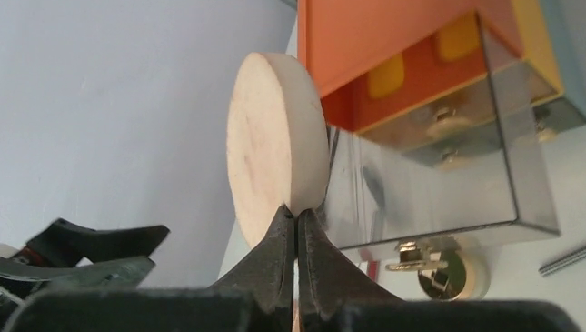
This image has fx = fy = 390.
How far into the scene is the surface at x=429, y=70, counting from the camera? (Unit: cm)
32.2
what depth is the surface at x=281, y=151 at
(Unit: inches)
5.2
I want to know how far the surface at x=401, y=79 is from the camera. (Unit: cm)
34.4
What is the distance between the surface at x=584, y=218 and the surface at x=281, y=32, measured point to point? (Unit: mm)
699
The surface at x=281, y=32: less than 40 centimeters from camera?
No.
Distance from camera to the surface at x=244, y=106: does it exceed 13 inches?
No.
